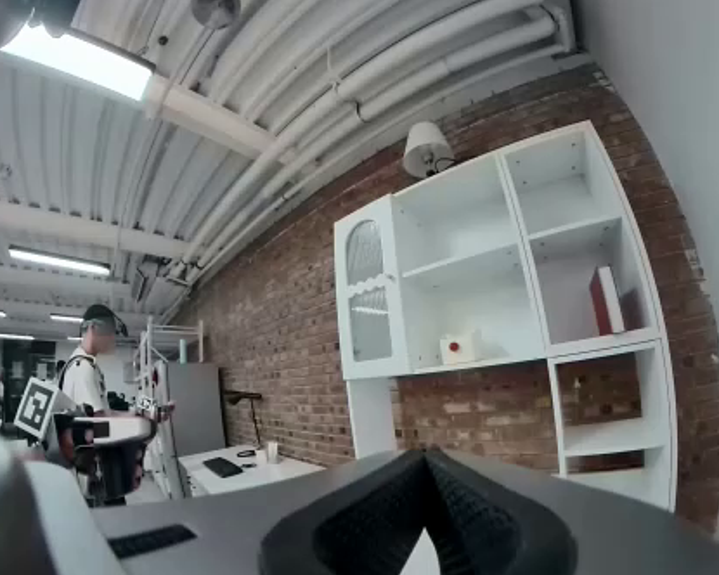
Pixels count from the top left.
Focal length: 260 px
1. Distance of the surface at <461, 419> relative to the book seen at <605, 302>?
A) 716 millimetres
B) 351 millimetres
A
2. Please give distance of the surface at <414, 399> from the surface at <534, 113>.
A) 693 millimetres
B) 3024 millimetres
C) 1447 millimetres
C
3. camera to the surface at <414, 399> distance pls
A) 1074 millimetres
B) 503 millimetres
A
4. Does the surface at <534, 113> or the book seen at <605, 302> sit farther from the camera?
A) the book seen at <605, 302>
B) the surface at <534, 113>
B
